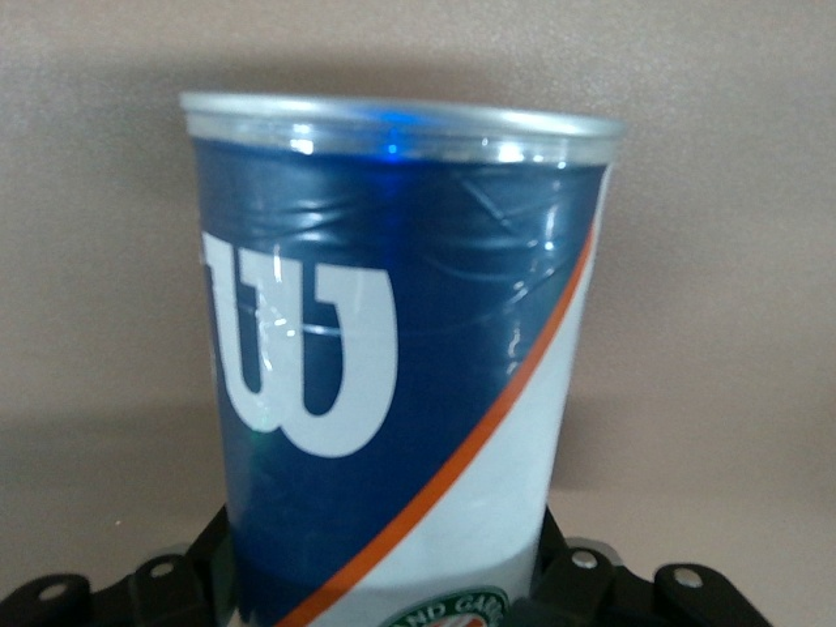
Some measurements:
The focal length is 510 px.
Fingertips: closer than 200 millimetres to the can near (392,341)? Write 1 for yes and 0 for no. 1
